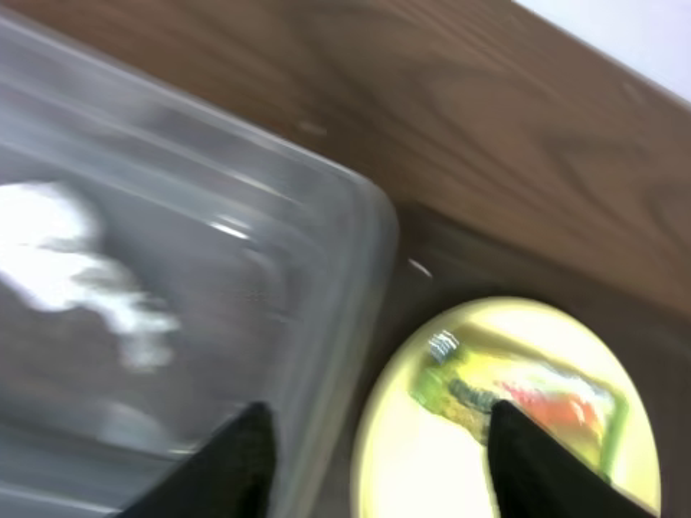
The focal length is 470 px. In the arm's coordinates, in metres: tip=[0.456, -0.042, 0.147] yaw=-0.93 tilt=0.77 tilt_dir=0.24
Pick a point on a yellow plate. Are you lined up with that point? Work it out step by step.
Yellow plate: pixel (419, 455)
Spot straight below the gripper: (268, 394)
Offset right in the image ~ 0.080 m
Offset up in the image ~ -0.032 m
Image right, in the arm's axes = (cos(yaw), sin(yaw)) = (cos(-0.93), sin(-0.93)) = (0.598, -0.802)
Image up, in the arm's axes = (-sin(yaw), cos(yaw)) = (0.802, 0.598)
Move = offset right * image right + offset up * image up = 0.080 * (0.598, -0.802) + (-0.032) * (0.802, 0.598) = (0.022, -0.083) m
New position = tip + move = (0.456, -0.042) + (0.022, -0.083) = (0.478, -0.125) m
Length of the move = sqrt(0.022**2 + (-0.083)**2) = 0.086 m
Lined up (within 0.02 m)? 0.086 >= 0.02, so no
